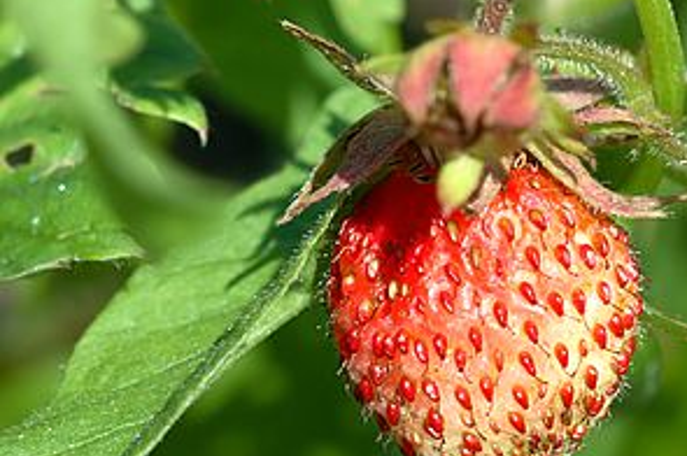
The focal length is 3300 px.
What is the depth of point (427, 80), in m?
0.16
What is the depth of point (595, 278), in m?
0.17
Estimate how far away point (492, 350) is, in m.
0.17
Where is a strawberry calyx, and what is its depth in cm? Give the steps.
Location: (478, 112)
Edge pixels: (282, 24), (660, 126)
Size in the image = √((660 - 282)² + (126 - 24)²) = 392 px
True size ≈ 1.9 cm
Distance = focal length × true size / size in the image = 3300 × 1.9 / 392 = 16.0 cm
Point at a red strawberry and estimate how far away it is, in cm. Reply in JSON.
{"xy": [485, 324], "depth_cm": 17.2}
